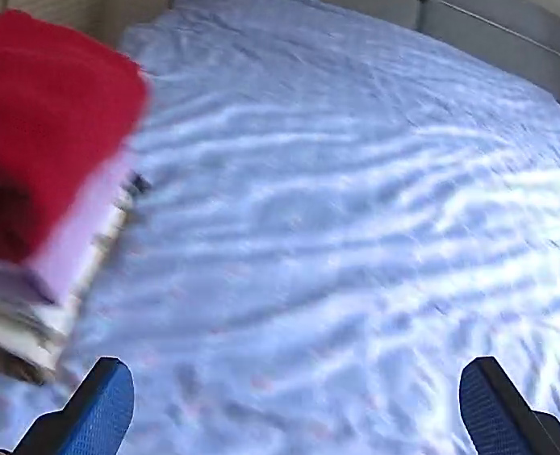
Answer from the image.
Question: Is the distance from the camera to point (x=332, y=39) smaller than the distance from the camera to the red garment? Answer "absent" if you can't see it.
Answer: no

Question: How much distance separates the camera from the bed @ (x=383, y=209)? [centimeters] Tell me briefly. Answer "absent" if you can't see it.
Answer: Approximately 69.5 cm.

